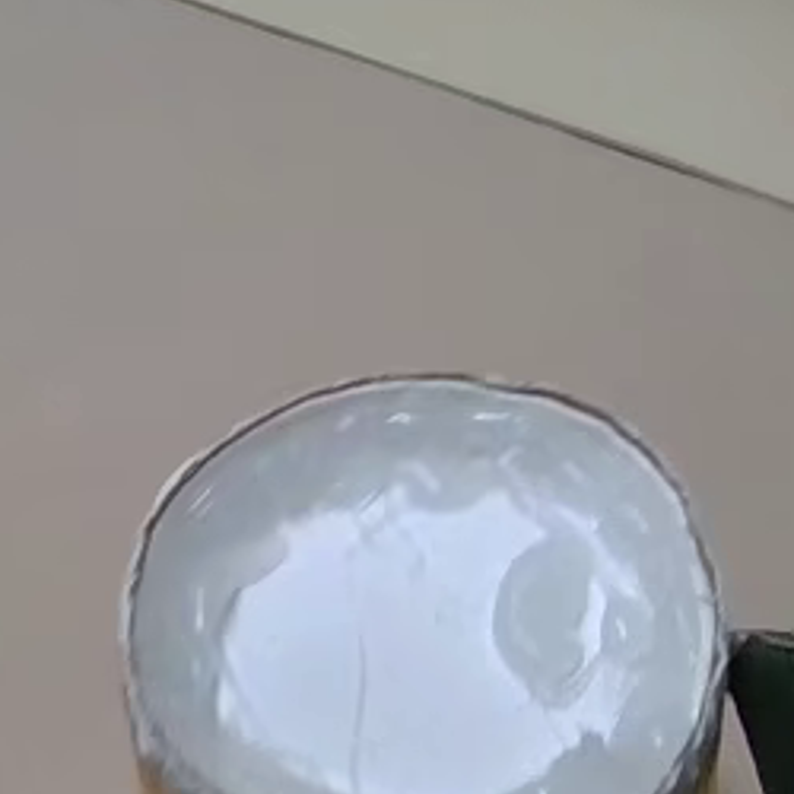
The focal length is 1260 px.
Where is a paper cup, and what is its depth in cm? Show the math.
Location: (427, 639)
Opposite edges: (139, 759), (710, 778)
Span in the image = sqrt((710 - 139)^2 + (778 - 759)^2) = 571 px
True span: about 4.2 cm
Depth = focal length * true span / span in the image = 1260 * 4.2 / 571 = 9.3 cm
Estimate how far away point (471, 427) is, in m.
0.11
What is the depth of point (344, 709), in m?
0.10
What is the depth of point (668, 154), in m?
0.26
